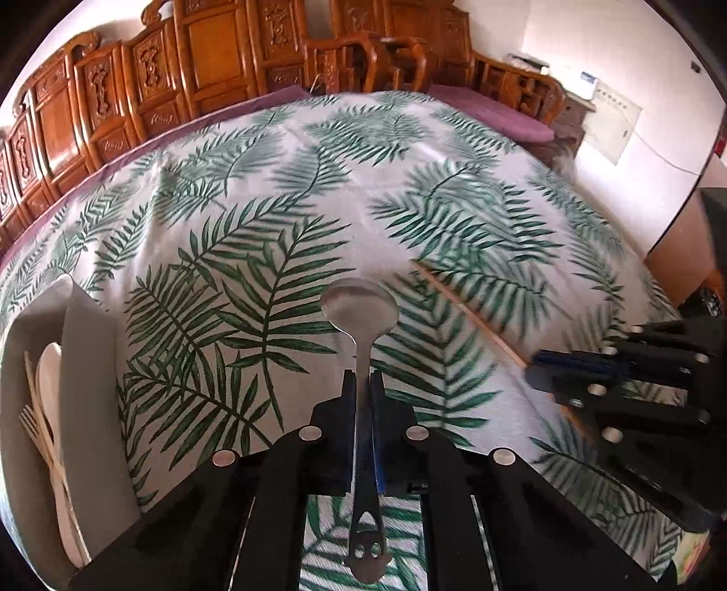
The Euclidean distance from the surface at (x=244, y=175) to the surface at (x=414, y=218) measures 17.6 cm.
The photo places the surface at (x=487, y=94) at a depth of 93.4 cm.
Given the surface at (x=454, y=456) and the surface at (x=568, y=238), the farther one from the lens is the surface at (x=568, y=238).
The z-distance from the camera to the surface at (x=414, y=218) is 21.0 cm.
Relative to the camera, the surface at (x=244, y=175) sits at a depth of 24.2 cm.
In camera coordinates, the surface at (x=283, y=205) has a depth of 21.4 cm.
